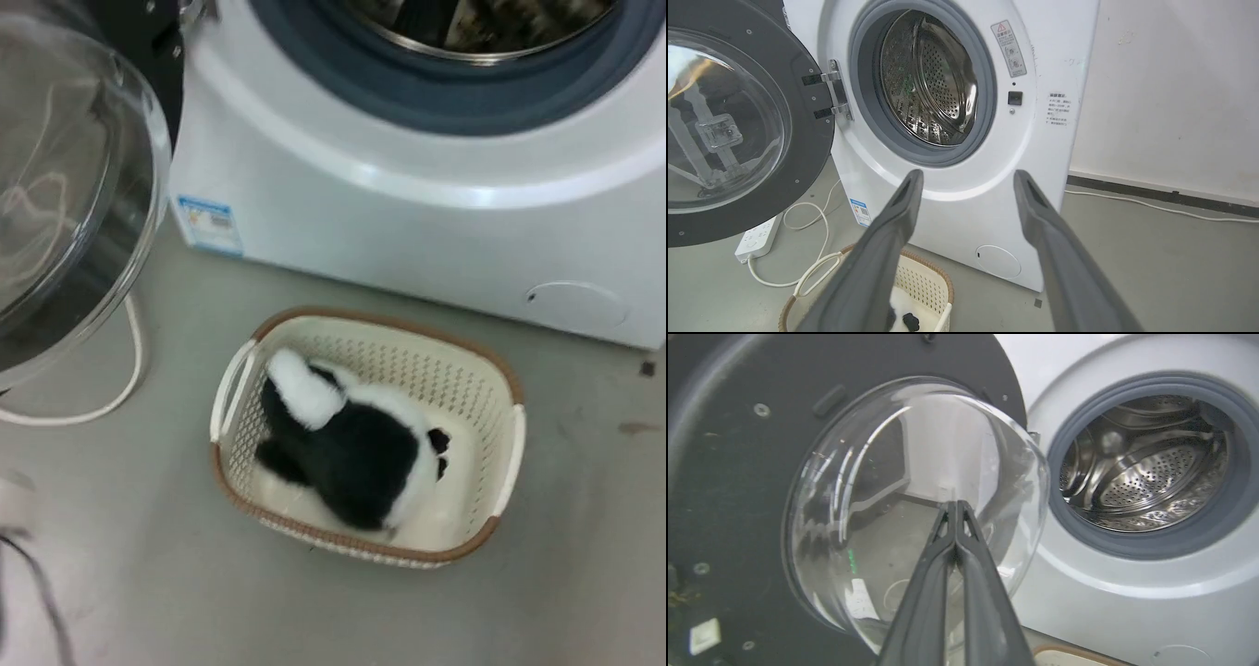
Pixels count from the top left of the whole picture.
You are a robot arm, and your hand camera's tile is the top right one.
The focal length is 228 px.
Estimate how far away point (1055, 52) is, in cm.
29.6
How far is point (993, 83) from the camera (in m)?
0.374
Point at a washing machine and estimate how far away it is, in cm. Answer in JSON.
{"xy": [954, 203], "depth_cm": 51.4}
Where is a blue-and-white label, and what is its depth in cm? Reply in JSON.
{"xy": [861, 213], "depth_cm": 72.2}
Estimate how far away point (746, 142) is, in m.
0.404
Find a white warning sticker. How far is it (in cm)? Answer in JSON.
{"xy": [1008, 48], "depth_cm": 33.5}
